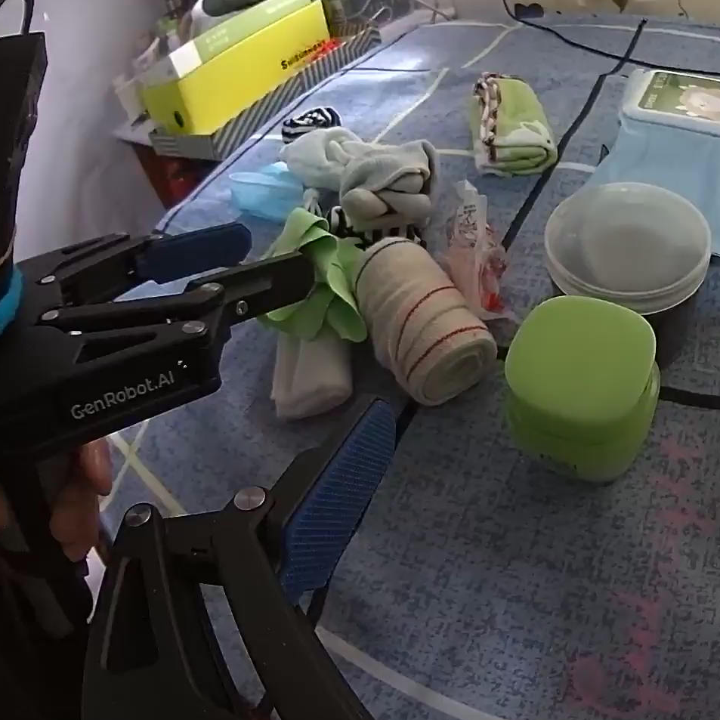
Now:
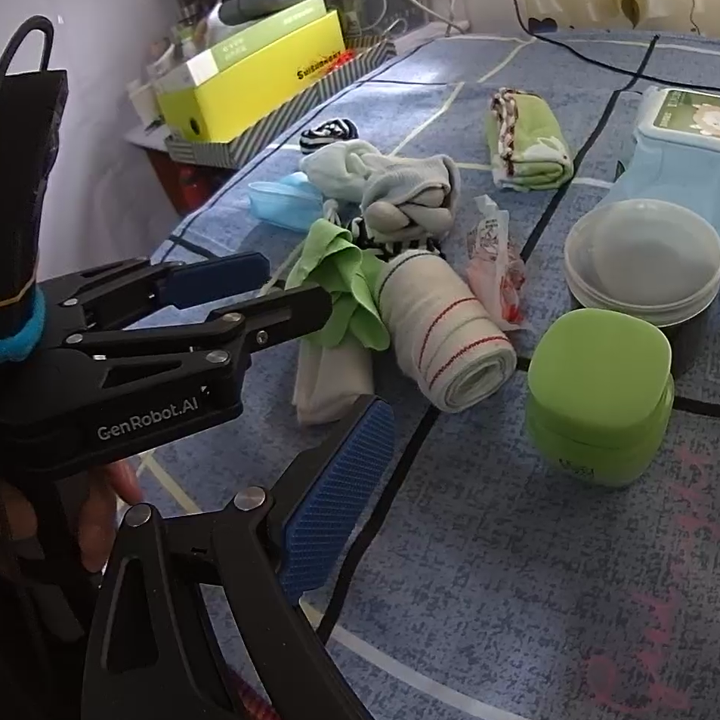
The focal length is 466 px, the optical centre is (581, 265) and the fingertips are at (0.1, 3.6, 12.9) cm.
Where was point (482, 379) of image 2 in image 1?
[462, 371]
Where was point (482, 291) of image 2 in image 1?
[461, 279]
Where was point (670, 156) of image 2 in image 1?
[655, 138]
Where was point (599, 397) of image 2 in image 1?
[579, 388]
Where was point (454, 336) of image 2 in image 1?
[431, 326]
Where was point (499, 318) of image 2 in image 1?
[479, 307]
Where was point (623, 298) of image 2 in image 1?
[605, 284]
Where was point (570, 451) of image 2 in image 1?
[551, 446]
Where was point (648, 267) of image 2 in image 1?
[632, 252]
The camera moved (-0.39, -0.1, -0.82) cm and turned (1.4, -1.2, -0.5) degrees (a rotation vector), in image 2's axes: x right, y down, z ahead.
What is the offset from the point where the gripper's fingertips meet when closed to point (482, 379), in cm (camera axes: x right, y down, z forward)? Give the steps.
Same point in image 1: (462, 371)
Lens distortion: too large to triangulate
Estimated depth ≈ 20.1 cm
Right of the camera ≈ -4.5 cm
Down from the camera ≈ 5.1 cm
Offset = (right, down, depth) − fingertips = (-4.5, 5.1, 20.1) − (0.1, 3.6, 12.9) = (-4.6, 1.5, 7.2) cm
Would the fingertips close on that exact spot? no
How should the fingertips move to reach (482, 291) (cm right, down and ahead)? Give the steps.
Same point in image 1: (461, 279)
Lens distortion: too large to triangulate
Estimated depth ≈ 22.1 cm
Right of the camera = (x − centre x) × depth / focal length = (482 − 581) × 22.1 / 466 = -4.7 cm
Down from the camera = (y − centre y) × depth / focal length = (291 − 265) × 22.1 / 466 = 1.2 cm
Offset = (right, down, depth) − fingertips = (-4.7, 1.2, 22.1) − (0.1, 3.6, 12.9) = (-4.8, -2.4, 9.2) cm
Would the fingertips close on that exact spot? no
